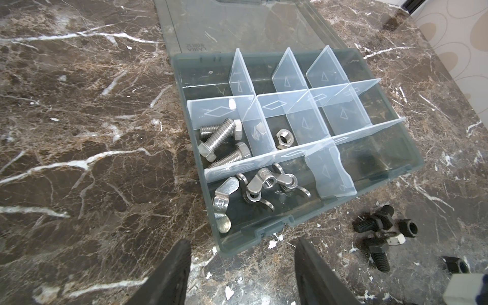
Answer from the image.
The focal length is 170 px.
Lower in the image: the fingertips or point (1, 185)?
In the image, the fingertips appear lower than point (1, 185).
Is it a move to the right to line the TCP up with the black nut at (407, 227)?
yes
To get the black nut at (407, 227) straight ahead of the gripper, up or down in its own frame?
Move the gripper down.
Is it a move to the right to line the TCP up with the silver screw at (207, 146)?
no
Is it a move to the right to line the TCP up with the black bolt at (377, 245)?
yes
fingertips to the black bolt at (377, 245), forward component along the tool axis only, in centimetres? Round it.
I'd say 8 centimetres.
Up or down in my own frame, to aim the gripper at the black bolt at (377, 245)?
It's down.
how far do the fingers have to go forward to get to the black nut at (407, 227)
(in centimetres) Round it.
That'd be 11 centimetres.
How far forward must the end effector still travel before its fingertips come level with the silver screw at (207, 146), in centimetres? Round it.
That'd be 11 centimetres.
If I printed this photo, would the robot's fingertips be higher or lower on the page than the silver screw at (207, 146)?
The robot's fingertips are lower in the photo.
